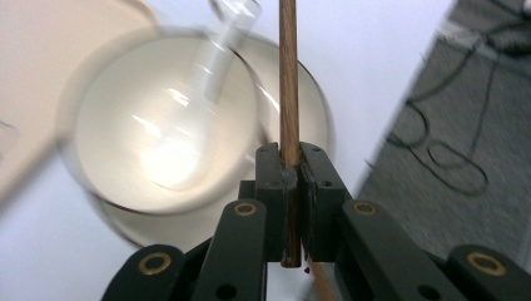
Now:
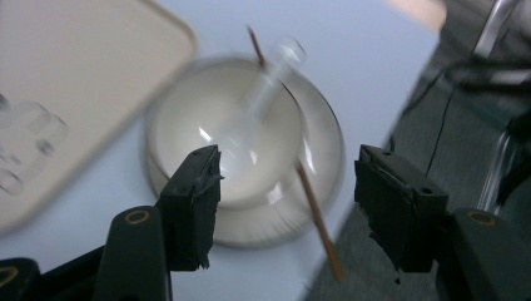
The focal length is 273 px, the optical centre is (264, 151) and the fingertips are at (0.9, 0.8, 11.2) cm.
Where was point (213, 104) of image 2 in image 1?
[157, 87]
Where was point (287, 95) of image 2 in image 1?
[238, 62]
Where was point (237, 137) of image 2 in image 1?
[190, 125]
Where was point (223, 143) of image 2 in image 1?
[175, 134]
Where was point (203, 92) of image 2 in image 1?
[141, 72]
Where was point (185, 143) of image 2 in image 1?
[130, 137]
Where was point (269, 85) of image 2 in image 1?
[218, 52]
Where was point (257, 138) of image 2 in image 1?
[214, 123]
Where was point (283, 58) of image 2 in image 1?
[230, 16]
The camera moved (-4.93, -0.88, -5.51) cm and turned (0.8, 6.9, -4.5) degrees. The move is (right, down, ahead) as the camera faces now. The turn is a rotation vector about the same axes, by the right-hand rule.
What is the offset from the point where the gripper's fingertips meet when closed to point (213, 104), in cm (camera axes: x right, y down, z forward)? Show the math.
Same point in image 1: (157, 87)
Lens distortion: small
Corrected for the turn = (157, 87) rotated by (-0.8, -6.9, 4.5) degrees = (123, 78)
Parallax in x = 123 − 213 = -90 px
Pixels from centre = 123 − 264 = -141 px
Depth = (focal length × move right − pixels from centre × move ahead) / parallax = (273 × (-4.93) − (-141) × (-5.51)) / (-90) = (-1345.89 − 776.91) / (-90) = -2122.8 / (-90) = 23.6 cm
Right of the camera = (x − centre x) × depth / focal length = (213 − 264) × 23.6 / 273 = -4.4 cm
Down from the camera = (y − centre y) × depth / focal length = (104 − 151) × 23.6 / 273 = -4.1 cm
Offset = (right, down, depth) − fingertips = (-4.4, -4.1, 23.6) − (0.9, 0.8, 11.2) = (-5.3, -4.9, 12.4) cm
Would the fingertips close on that exact spot? no
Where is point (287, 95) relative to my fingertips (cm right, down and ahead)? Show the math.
Same point in image 1: (238, 62)
Lens distortion: small
Corrected for the turn = (238, 62) rotated by (-0.8, -6.9, 4.5) degrees = (212, 62)
Parallax in x = 212 − 287 = -75 px
Pixels from centre = 212 − 264 = -52 px
Depth = (focal length × move right − pixels from centre × move ahead) / parallax = (273 × (-4.93) − (-52) × (-5.51)) / (-75) = (-1345.89 − 286.52) / (-75) = -1632.41 / (-75) = 21.8 cm
Right of the camera = (x − centre x) × depth / focal length = (287 − 264) × 21.8 / 273 = 1.8 cm
Down from the camera = (y − centre y) × depth / focal length = (95 − 151) × 21.8 / 273 = -4.5 cm
Offset = (right, down, depth) − fingertips = (1.8, -4.5, 21.8) − (0.9, 0.8, 11.2) = (0.9, -5.3, 10.6) cm
Would the fingertips close on that exact spot? no
